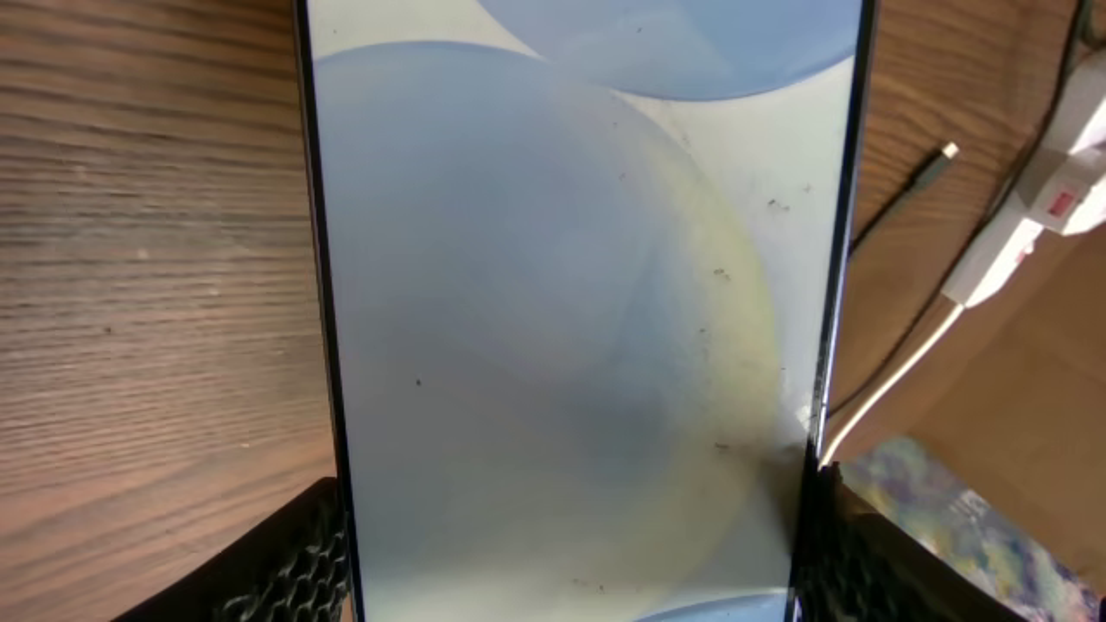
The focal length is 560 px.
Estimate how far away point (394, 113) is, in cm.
7.2
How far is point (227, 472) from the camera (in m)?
0.193
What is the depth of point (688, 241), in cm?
7.9
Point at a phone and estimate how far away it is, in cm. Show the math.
Location: (581, 156)
Edges: (322, 311), (837, 311)
Apparent span = 837 - 322 = 515 px
True span ~ 7.5 cm
Depth = focal length * true span / apparent span = 560 * 7.5 / 515 = 8.2 cm
